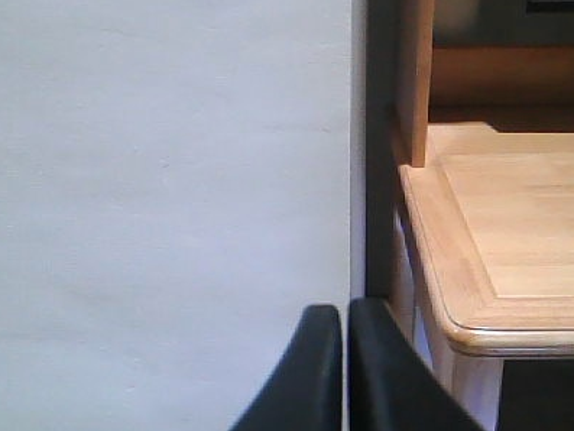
- camera-to-spot at (x=354, y=423) distance (inches): 4.2
- viewer distance to the spot at (x=201, y=39) (inches): 27.9
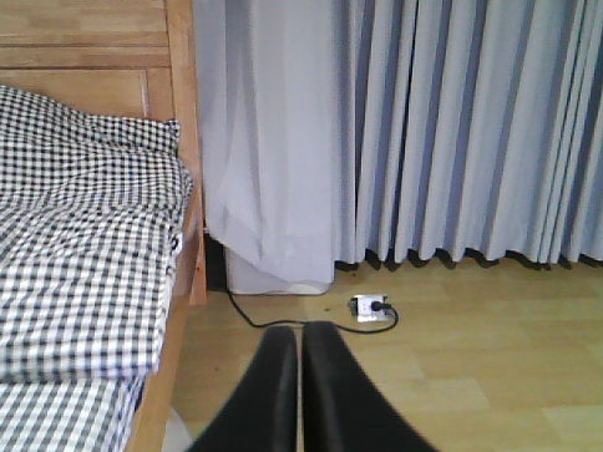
- camera-to-spot at (x=160, y=247) distance (inches): 42.1
- viewer distance to the spot at (x=446, y=132) (inches): 78.0
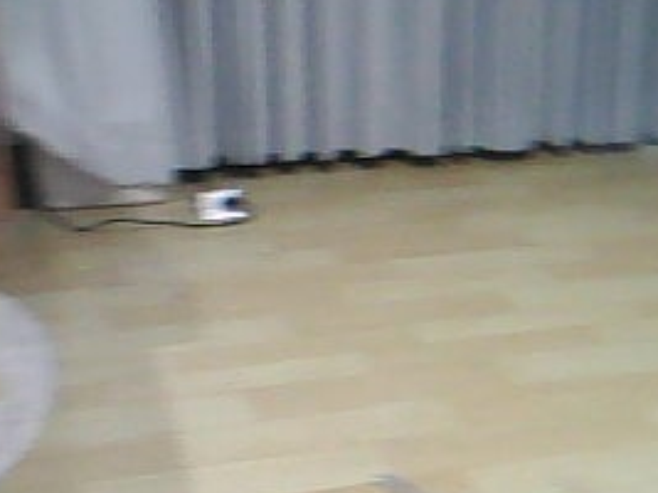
- camera-to-spot at (x=6, y=422) distance (inches): 82.8
- viewer distance to the spot at (x=18, y=467) (inches): 77.6
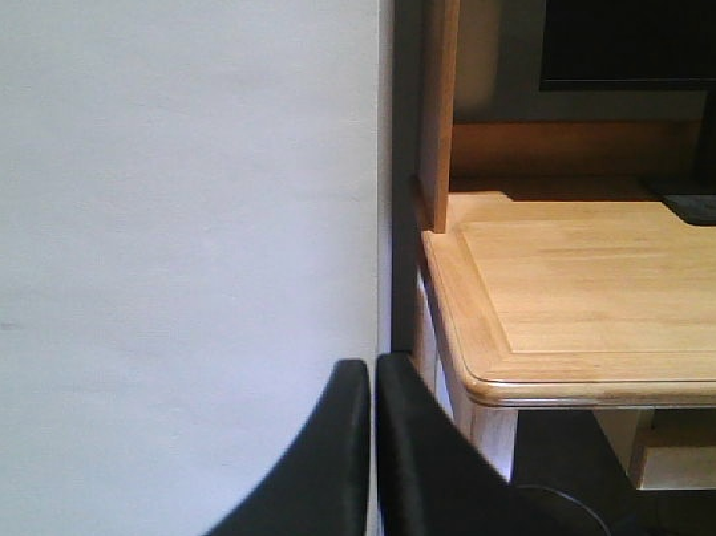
- camera-to-spot at (x=56, y=82) distance (inches): 27.2
- viewer distance to the spot at (x=140, y=319) (inches): 32.1
